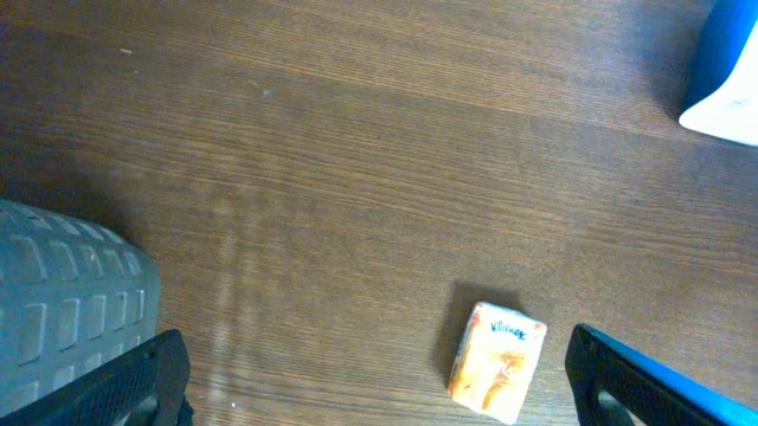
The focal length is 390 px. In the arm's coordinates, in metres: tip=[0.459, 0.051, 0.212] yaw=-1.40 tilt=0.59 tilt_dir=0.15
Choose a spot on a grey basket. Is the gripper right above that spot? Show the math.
Grey basket: pixel (79, 284)
Going straight down, the gripper lands at: (374, 292)
Error right in the image ≈ -0.160 m
Error up in the image ≈ 0.009 m
Image right, in the arm's axes = (cos(yaw), sin(yaw)) = (cos(-1.40), sin(-1.40)) = (0.170, -0.985)
Image up, in the arm's axes = (-sin(yaw), cos(yaw)) = (0.985, 0.170)
Move = error right × image right + error up × image up = -0.160 × (0.170, -0.985) + 0.009 × (0.985, 0.170) = (-0.018, 0.159) m
New position = tip + move = (0.459, 0.051) + (-0.018, 0.159) = (0.441, 0.210) m
Length of the move = √((-0.018)² + 0.159²) = 0.160 m
Lined up (within 0.02 m)? 0.160 ≥ 0.02, so no
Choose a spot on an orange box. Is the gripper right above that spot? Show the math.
Orange box: pixel (503, 336)
Going straight down, the gripper lands at: (374, 292)
Error right in the image ≈ 0.097 m
Error up in the image ≈ -0.030 m
Image right, in the arm's axes = (cos(yaw), sin(yaw)) = (cos(-1.40), sin(-1.40)) = (0.170, -0.985)
Image up, in the arm's axes = (-sin(yaw), cos(yaw)) = (0.985, 0.170)
Move = error right × image right + error up × image up = 0.097 × (0.170, -0.985) + (-0.030) × (0.985, 0.170) = (-0.013, -0.101) m
New position = tip + move = (0.459, 0.051) + (-0.013, -0.101) = (0.446, -0.050) m
Length of the move = √((-0.013)² + (-0.101)²) = 0.102 m
Lined up (within 0.02 m)? 0.102 ≥ 0.02, so no
